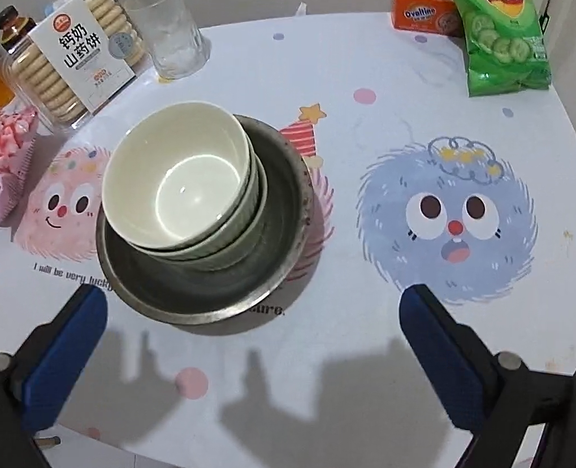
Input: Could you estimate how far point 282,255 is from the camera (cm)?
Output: 25.7 cm from the camera.
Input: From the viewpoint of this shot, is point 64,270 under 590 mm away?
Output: yes
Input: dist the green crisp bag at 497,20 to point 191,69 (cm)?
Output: approx 38.7 cm
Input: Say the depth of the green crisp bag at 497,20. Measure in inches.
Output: Its depth is about 10.9 in.
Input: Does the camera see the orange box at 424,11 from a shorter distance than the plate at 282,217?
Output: no
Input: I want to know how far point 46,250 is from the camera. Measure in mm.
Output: I'd say 337 mm.
